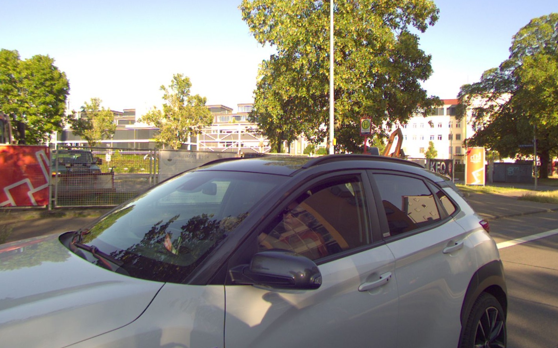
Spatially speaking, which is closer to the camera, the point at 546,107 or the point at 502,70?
the point at 546,107

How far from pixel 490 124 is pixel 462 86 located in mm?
4660

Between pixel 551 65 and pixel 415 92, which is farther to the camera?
pixel 551 65

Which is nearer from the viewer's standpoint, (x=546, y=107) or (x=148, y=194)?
(x=148, y=194)

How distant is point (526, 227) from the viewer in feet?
36.0

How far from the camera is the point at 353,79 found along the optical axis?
52.9 feet

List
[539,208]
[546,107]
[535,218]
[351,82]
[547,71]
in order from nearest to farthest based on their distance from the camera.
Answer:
[535,218] < [539,208] < [351,82] < [547,71] < [546,107]

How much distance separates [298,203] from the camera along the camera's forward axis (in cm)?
377

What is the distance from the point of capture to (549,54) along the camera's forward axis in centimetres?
2194

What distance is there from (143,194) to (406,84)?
642 inches

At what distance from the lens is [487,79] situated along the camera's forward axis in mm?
43253

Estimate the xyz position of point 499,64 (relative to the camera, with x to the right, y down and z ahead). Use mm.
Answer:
(21582, -10435, 40833)

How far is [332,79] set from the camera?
14.7 meters

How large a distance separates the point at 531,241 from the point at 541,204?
984 centimetres

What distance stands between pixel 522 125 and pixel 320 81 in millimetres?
27083

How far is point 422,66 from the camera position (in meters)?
15.8

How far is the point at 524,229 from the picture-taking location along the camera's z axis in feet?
34.6

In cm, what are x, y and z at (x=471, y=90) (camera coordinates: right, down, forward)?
(1894, -804, 4083)

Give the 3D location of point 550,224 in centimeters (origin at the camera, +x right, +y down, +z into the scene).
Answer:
(747, 133, 1173)

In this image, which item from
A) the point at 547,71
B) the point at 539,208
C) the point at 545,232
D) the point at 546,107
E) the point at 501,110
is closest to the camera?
the point at 545,232

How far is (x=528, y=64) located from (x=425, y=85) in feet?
29.4

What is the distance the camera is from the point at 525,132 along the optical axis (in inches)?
1414

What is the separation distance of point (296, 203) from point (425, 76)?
13.7 meters
